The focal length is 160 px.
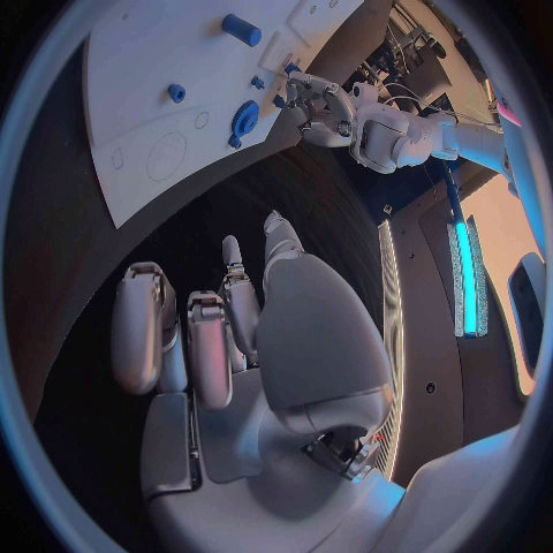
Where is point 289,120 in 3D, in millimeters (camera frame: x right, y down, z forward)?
(58, -409, 410)

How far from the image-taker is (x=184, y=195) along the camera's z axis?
27.3cm

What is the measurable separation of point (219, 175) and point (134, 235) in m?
0.231

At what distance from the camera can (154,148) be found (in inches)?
5.02

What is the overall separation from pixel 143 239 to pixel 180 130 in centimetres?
17.7

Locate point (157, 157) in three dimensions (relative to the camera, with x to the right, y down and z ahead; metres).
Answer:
(-0.142, -0.119, 0.140)

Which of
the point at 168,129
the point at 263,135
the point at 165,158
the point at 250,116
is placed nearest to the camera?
the point at 168,129

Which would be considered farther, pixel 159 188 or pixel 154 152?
pixel 159 188

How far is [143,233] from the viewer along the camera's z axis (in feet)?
0.723

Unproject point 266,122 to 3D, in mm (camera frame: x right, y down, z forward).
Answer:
(-13, -299, 307)

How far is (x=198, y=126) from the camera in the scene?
0.162 m

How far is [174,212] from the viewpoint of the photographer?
27.9 cm

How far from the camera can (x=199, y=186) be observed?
301 mm

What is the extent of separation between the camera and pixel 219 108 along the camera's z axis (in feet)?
0.547

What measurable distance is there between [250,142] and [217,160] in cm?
11.1

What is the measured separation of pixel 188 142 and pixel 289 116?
36.0 cm

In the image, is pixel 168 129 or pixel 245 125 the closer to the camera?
pixel 168 129

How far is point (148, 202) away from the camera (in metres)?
0.177

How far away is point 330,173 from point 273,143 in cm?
175.7

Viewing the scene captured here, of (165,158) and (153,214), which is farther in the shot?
(153,214)

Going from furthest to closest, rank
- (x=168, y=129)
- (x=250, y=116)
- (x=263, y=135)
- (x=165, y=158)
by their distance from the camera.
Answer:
1. (x=263, y=135)
2. (x=250, y=116)
3. (x=165, y=158)
4. (x=168, y=129)

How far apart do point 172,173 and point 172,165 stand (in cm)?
1.4

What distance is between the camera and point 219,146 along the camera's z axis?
242 mm
